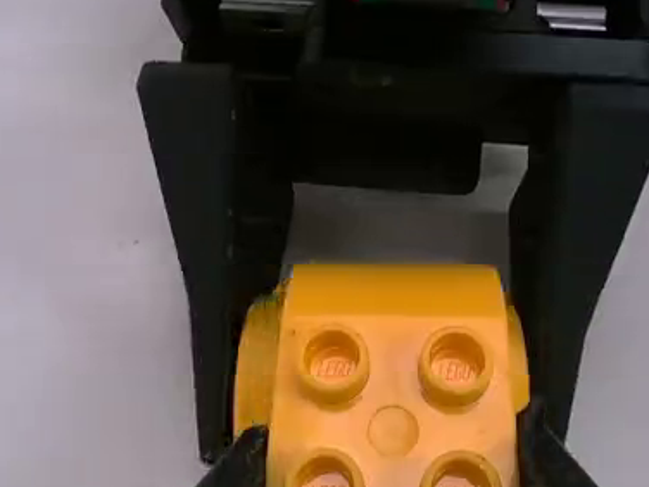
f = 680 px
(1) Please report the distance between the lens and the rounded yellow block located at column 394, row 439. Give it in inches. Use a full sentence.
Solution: The depth of the rounded yellow block located at column 394, row 439 is 3.5 in.
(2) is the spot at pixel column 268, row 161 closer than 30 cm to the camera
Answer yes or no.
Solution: Yes
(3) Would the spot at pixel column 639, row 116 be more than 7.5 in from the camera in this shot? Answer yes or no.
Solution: No
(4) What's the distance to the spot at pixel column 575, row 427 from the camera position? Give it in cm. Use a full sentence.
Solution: The spot at pixel column 575, row 427 has a depth from the camera of 15.2 cm.
